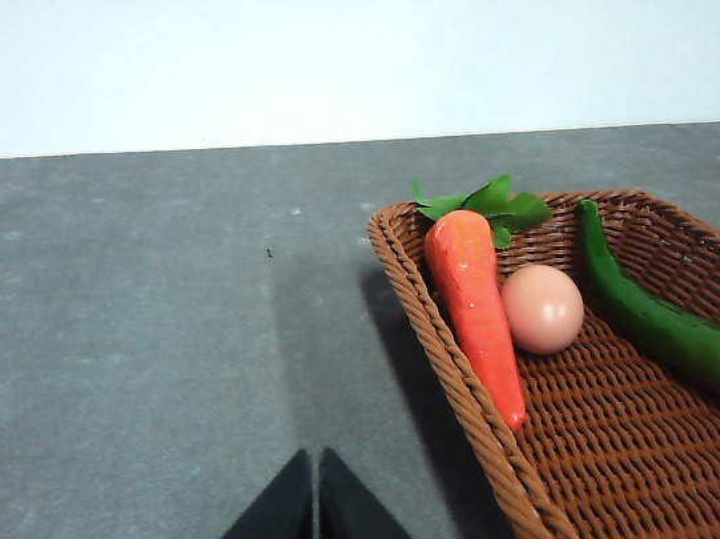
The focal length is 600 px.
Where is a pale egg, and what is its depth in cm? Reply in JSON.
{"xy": [543, 306], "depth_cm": 31.7}
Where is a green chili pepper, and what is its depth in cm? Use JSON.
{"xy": [674, 336], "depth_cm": 31.0}
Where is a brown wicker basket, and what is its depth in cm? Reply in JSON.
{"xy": [612, 482], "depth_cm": 26.0}
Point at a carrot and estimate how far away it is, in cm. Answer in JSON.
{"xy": [458, 242], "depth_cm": 34.1}
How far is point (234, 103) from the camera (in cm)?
68.1
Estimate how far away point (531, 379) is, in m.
0.319
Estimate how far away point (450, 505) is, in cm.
26.6
